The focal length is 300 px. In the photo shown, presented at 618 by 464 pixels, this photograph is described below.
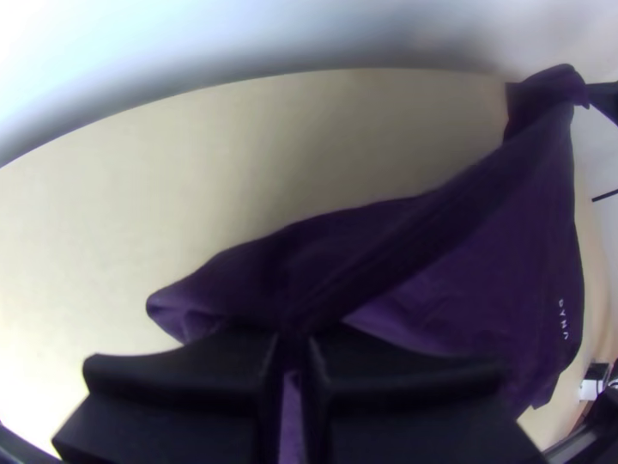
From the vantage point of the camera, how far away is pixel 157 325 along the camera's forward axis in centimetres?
19.9

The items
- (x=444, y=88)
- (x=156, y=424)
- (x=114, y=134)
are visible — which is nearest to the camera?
(x=156, y=424)

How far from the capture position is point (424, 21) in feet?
1.25

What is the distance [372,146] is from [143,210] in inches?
8.93

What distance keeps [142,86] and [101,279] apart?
271 mm

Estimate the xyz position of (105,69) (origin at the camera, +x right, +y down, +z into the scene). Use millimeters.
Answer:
(-243, -201, 255)

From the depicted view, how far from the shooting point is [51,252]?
18.2cm

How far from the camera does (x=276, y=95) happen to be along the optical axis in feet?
0.91

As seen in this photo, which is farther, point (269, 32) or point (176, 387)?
point (269, 32)

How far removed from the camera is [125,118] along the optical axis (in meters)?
0.23

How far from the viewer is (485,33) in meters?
0.44

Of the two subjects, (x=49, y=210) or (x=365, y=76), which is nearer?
(x=49, y=210)

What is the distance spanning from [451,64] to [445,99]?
0.31 metres

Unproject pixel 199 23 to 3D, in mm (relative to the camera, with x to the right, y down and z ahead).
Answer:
(-123, -246, 267)

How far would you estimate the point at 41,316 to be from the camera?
167mm

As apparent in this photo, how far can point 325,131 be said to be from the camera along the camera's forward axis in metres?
0.28

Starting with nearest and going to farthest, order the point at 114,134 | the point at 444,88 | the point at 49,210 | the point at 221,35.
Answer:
the point at 49,210, the point at 114,134, the point at 221,35, the point at 444,88

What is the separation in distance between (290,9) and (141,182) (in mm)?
281

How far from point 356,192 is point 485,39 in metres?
0.55

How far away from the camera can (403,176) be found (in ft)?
0.98

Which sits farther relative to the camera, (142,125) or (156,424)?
(142,125)

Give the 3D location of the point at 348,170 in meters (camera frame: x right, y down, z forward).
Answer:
(0.039, -0.059, 0.279)

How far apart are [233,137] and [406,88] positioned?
234mm
